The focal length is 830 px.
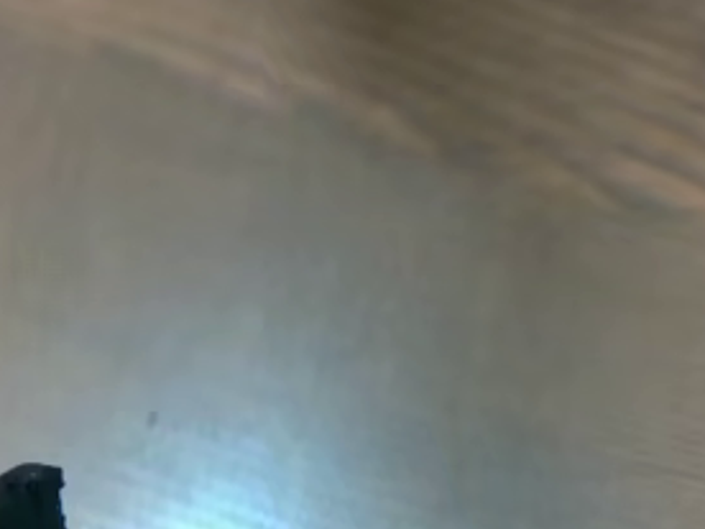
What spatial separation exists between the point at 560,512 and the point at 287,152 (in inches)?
7.01

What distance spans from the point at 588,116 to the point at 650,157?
3.0 centimetres

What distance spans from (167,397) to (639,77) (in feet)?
0.74

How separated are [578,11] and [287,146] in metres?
0.13

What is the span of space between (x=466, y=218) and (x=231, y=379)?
11.0 cm

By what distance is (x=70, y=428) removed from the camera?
0.33m

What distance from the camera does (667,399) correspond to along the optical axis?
327mm

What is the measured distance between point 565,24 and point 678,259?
106 mm

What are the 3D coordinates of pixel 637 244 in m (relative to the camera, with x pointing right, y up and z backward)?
(0.115, 0.008, -0.326)

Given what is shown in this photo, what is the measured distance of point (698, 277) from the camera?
1.072ft

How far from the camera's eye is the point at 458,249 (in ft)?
1.07

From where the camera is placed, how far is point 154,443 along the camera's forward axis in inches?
12.84

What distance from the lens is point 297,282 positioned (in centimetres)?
32.6

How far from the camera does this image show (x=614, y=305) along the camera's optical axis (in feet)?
1.07

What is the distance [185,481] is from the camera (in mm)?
326

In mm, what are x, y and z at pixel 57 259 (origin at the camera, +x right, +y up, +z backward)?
(-110, 3, -326)

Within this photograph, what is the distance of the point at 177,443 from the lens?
0.33 meters

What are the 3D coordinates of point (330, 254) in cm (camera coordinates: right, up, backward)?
(-0.7, 0.4, -32.6)
